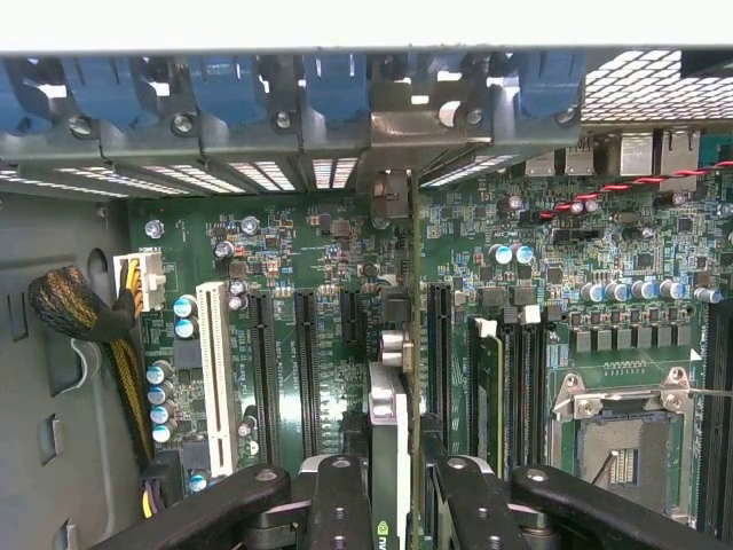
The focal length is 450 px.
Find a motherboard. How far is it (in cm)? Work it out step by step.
Position in the image: (564, 321)
Edge pixels: (143, 349), (707, 349)
Apparent size = 707 - 143 = 564 px
True size ~ 27.6 cm
Distance from the camera = focal length * true size / apparent size = 450 * 27.6 / 564 = 22.0 cm
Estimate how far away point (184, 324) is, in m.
0.20
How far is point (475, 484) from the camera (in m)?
0.10
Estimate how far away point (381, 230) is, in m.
0.21
